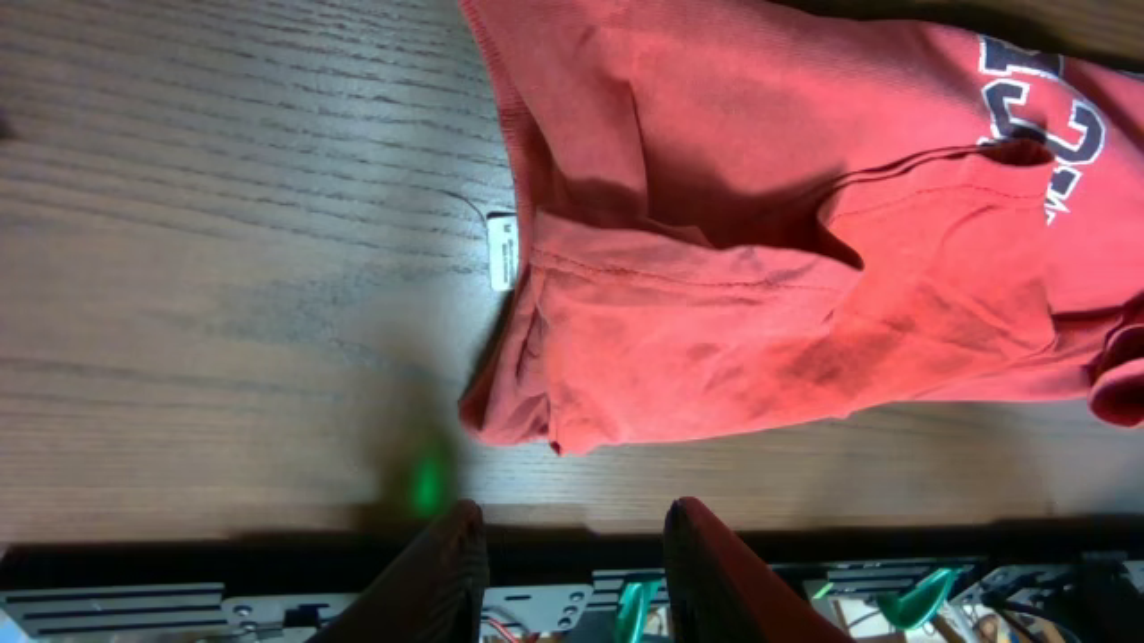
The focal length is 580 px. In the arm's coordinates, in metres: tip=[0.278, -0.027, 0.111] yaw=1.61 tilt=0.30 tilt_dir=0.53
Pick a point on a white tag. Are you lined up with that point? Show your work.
White tag: at (503, 222)
Going straight down, the gripper lands at: (521, 194)
Offset right in the picture ≈ -0.007 m
Offset up in the picture ≈ -0.018 m
Picture right, in the arm's axes = (cos(yaw), sin(yaw)) = (cos(1.61), sin(1.61)) = (-0.039, 0.999)
Picture up, in the arm's axes = (-sin(yaw), cos(yaw)) = (-0.999, -0.039)
Move = offset right · picture right + offset up · picture up = -0.007 · (-0.039, 0.999) + (-0.018) · (-0.999, -0.039) = (0.018, -0.006) m
New position = tip + move = (0.278, -0.027) + (0.018, -0.006) = (0.296, -0.033) m
Length of the move = √(0.018² + (-0.006)²) = 0.019 m
Lined up (within 0.02 m)? 0.019 < 0.02, so yes
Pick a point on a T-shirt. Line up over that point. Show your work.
T-shirt: at (832, 195)
Going straight down, the gripper lands at: (521, 194)
Offset right in the picture ≈ 0.101 m
Offset up in the picture ≈ -0.005 m
Picture right, in the arm's axes = (cos(yaw), sin(yaw)) = (cos(1.61), sin(1.61)) = (-0.039, 0.999)
Picture up, in the arm's axes = (-sin(yaw), cos(yaw)) = (-0.999, -0.039)
Move = offset right · picture right + offset up · picture up = 0.101 · (-0.039, 0.999) + (-0.005) · (-0.999, -0.039) = (0.001, 0.101) m
New position = tip + move = (0.278, -0.027) + (0.001, 0.101) = (0.279, 0.074) m
Length of the move = √(0.001² + 0.101²) = 0.101 m
Already lined up (within 0.02 m)? 0.101 ≥ 0.02, so no
